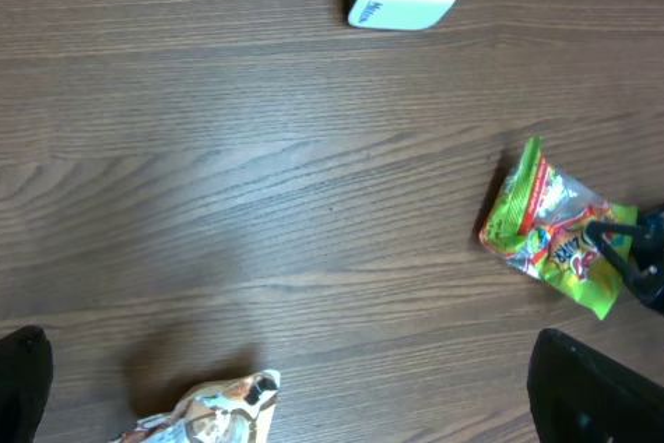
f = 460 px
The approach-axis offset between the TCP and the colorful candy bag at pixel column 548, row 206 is 33.3 centimeters.
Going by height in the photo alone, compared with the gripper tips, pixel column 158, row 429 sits lower.
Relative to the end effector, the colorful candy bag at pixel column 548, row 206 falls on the right.
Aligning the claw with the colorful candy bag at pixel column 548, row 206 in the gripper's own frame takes 26.6 centimeters to the right and 14.0 centimeters down.
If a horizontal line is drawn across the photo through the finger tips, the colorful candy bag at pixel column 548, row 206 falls above it.
